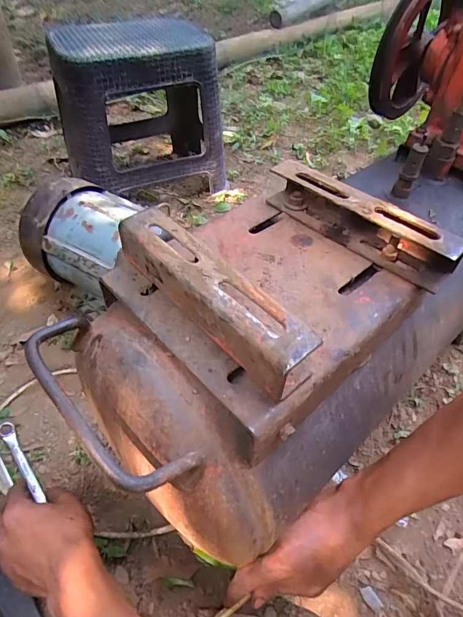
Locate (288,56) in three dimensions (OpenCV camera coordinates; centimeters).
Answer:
(21.4, -94.5, 146.4)

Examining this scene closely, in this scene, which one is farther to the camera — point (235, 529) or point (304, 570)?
point (304, 570)

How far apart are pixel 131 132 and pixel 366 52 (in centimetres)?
108.0

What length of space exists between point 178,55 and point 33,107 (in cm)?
51.9

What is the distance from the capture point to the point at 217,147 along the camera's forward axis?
81.8 centimetres

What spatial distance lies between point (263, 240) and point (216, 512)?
0.682 ft

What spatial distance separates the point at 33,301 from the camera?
0.655m

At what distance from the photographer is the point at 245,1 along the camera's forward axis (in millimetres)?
1856

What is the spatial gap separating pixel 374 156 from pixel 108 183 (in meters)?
0.727

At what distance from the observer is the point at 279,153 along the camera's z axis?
1035mm

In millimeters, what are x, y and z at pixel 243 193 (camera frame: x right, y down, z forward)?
(27, -269, 910)

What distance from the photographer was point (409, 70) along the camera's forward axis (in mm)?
462

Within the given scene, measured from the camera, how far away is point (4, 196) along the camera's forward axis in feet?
2.716

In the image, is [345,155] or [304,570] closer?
[304,570]

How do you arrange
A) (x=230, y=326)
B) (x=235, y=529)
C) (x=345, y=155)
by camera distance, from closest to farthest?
(x=230, y=326) < (x=235, y=529) < (x=345, y=155)

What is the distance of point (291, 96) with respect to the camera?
128.6 cm

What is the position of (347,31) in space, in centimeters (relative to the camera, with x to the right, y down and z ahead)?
(47.3, -112.9, 159.4)

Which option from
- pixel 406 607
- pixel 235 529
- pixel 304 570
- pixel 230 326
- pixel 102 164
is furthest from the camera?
pixel 102 164

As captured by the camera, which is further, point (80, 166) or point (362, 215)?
point (80, 166)

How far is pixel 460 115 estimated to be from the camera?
0.376 metres

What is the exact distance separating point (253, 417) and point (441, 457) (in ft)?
0.570

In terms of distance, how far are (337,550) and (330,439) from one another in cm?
12.6

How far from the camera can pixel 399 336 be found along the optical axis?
333mm
